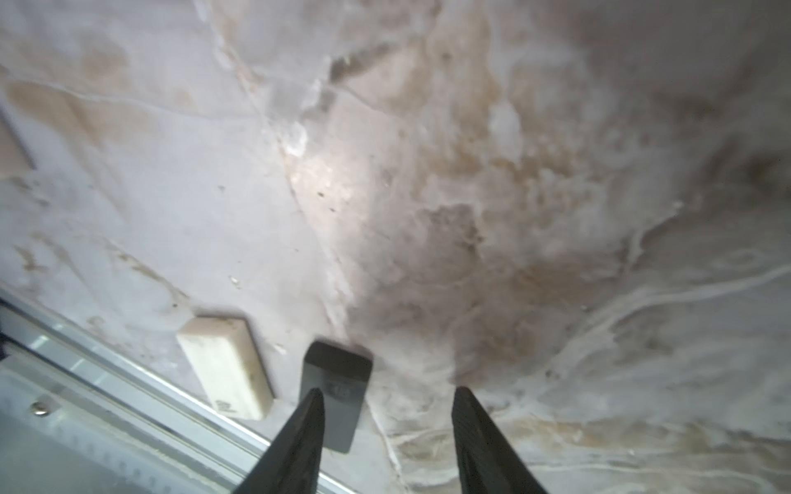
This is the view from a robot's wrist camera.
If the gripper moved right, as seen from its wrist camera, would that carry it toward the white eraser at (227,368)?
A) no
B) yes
A)
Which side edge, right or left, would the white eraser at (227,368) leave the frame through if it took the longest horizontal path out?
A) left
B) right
B)
